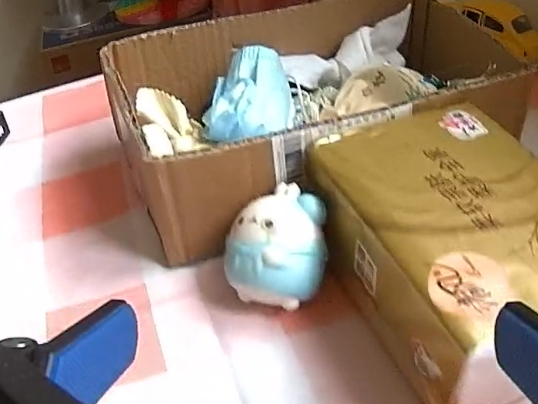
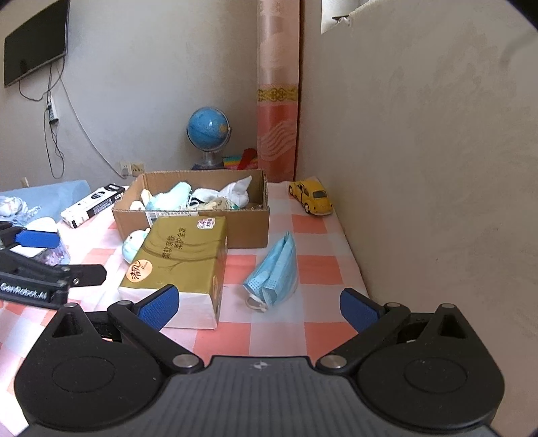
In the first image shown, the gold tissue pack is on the right.
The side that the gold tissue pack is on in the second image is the left.
